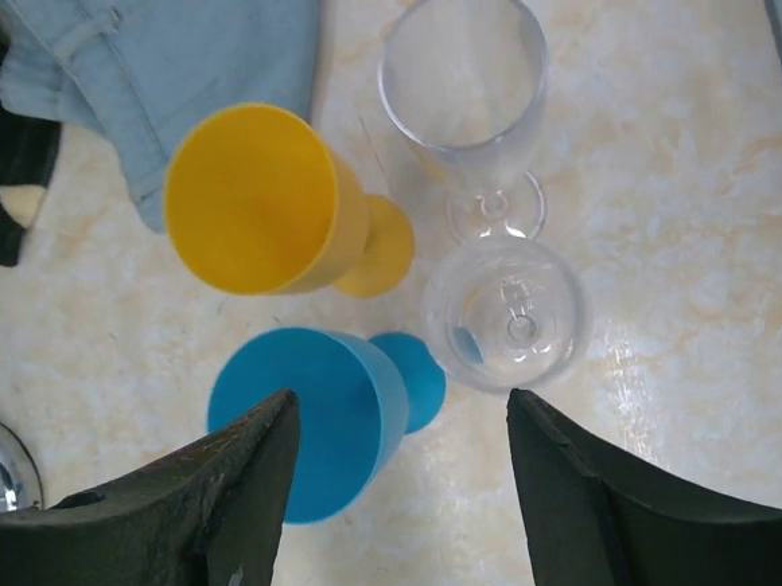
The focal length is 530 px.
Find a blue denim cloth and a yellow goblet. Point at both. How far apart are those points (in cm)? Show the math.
Blue denim cloth: pixel (133, 70), depth ~ 39.5 cm
Yellow goblet: pixel (272, 215), depth ~ 29.7 cm
Offset across the image ~ 18.7 cm
Depth offset = 39.5 - 29.7 = 9.8 cm
Straight-line distance = sqrt(offset across the image**2 + depth offset**2) = sqrt(18.7**2 + 9.8**2) = 21.1 cm
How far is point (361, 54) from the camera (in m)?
0.387
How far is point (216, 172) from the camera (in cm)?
25.0
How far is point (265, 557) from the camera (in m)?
0.114
